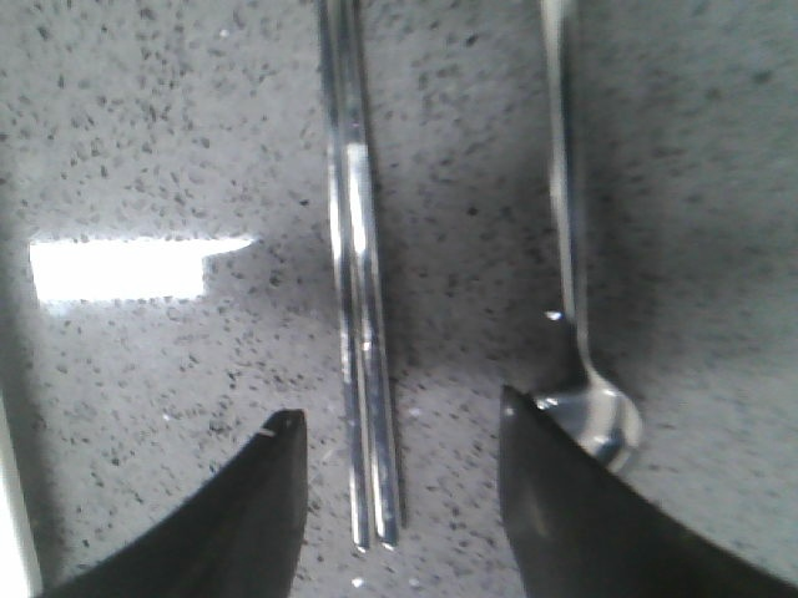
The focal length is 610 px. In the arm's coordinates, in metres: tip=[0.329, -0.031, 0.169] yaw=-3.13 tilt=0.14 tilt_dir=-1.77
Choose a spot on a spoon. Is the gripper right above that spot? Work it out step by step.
Spoon: pixel (586, 404)
Where the gripper would land: (402, 357)
Offset right in the picture ~ 0.052 m
Offset up in the picture ~ -0.016 m
Picture right, in the arm's axes = (cos(yaw), sin(yaw)) = (cos(-3.13), sin(-3.13)) = (-1.000, -0.012)
Picture up, in the arm's axes = (-sin(yaw), cos(yaw)) = (0.012, -1.000)
Move = offset right * picture right + offset up * picture up = 0.052 * (-1.000, -0.012) + (-0.016) * (0.012, -1.000) = (-0.052, 0.015) m
Goal = tip + move = (0.329, -0.031) + (-0.052, 0.015) = (0.277, -0.016) m
Distance to move = sqrt((-0.052)**2 + 0.015**2) = 0.054 m
Lined up (within 0.02 m)? 0.054 >= 0.02, so no
